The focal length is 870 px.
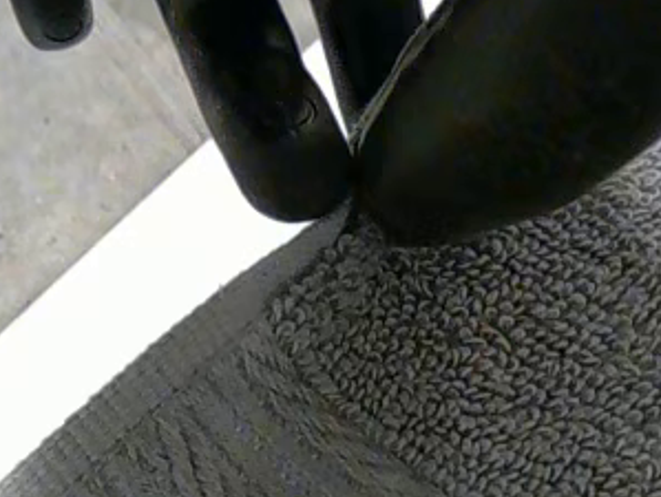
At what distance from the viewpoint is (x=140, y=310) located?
47.5 centimetres

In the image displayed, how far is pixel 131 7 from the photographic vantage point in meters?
0.624

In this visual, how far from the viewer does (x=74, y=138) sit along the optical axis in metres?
0.609

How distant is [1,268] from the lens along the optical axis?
23.13 inches

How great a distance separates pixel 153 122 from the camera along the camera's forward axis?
63.9 centimetres

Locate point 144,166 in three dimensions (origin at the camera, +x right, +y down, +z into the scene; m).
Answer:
(-0.136, -0.059, 0.637)

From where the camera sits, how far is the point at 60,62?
59.9cm

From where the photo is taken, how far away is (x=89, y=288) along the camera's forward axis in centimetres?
55.2

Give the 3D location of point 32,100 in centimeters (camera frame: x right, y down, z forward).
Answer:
(-20.4, -10.1, 59.1)

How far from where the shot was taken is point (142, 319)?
0.461 m

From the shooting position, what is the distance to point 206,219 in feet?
1.724
